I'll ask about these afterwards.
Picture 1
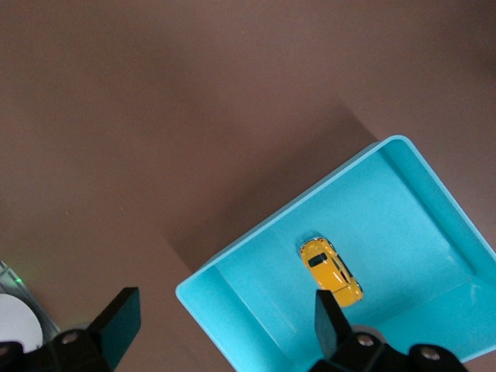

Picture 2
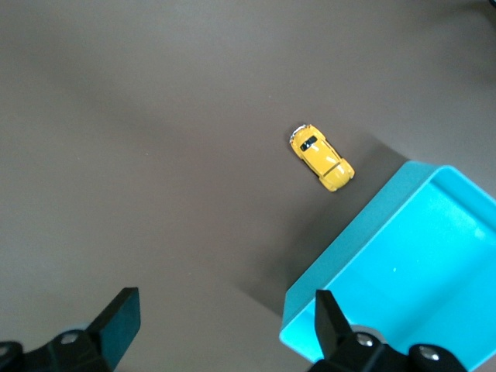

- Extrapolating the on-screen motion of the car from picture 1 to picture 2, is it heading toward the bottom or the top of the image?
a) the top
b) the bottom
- a
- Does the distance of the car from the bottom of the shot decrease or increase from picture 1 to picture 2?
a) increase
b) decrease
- a
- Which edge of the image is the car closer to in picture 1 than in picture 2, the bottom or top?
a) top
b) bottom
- b
